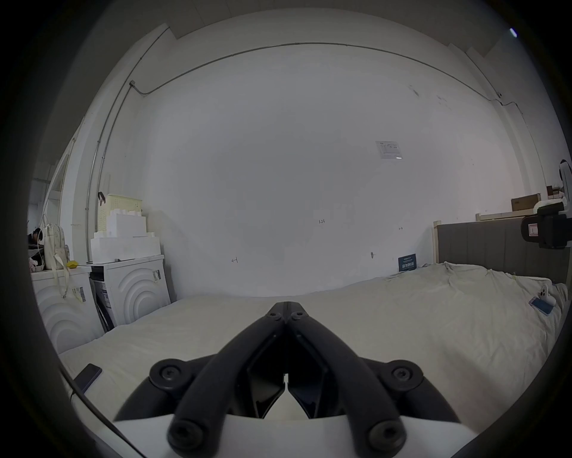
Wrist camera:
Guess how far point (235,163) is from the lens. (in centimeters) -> About 119.2 centimeters
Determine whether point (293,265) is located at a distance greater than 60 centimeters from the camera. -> Yes
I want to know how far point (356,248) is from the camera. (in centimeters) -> About 111.5 centimeters
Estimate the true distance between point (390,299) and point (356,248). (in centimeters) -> About 47.3 centimeters
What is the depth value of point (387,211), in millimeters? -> About 1107 millimeters
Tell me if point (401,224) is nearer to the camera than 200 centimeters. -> Yes
